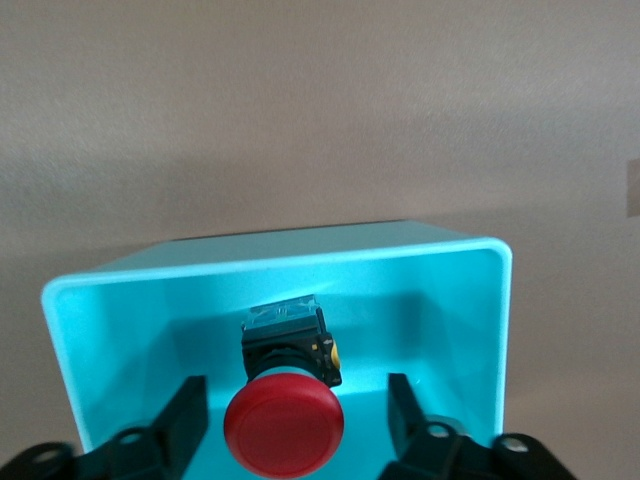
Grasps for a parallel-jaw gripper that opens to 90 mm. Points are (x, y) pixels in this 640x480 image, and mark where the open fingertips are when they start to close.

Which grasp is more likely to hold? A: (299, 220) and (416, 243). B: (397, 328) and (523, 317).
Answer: B

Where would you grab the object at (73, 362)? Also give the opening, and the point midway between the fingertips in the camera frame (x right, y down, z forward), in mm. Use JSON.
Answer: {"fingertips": [[283, 205], [289, 273]], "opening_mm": 26, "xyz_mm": [-13, -2, 143]}

